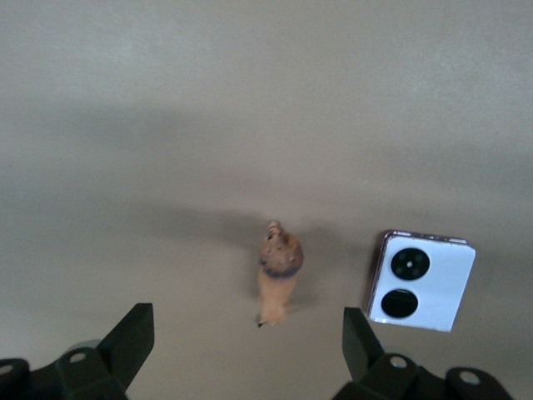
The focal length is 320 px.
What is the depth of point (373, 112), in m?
0.26
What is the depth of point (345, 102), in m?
0.26
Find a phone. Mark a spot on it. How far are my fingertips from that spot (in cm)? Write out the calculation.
Where the fingertips would meet: at (248, 325), depth ≈ 16.4 cm
Phone: at (422, 272), depth ≈ 27.6 cm
Forward = object depth - fingertip depth = 27.6 - 16.4 = 11.2 cm
Right of the fingertips ≈ 14.2 cm
Down from the fingertips ≈ -0.3 cm
Total distance = √(forward² + right² + down²) = √(11.2² + 14.2² + (-0.3)²) = 18.1 cm
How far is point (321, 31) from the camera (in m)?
0.24
